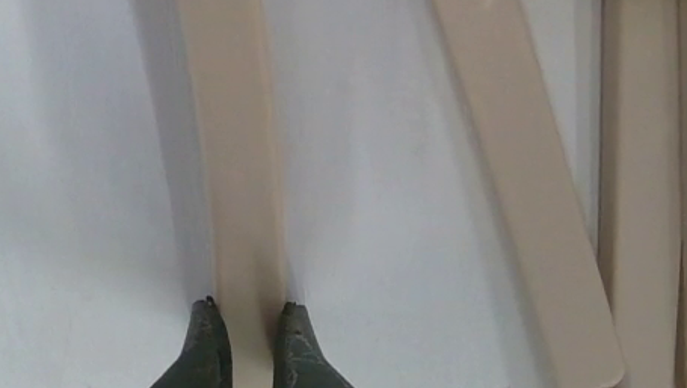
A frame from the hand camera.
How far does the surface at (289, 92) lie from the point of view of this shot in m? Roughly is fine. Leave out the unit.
0.14
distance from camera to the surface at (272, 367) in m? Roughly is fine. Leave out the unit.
0.10
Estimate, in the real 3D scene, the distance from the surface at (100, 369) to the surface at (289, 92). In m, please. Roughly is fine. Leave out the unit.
0.08
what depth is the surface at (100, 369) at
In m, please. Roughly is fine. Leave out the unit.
0.15
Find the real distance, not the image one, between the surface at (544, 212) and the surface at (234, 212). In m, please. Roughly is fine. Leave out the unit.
0.06
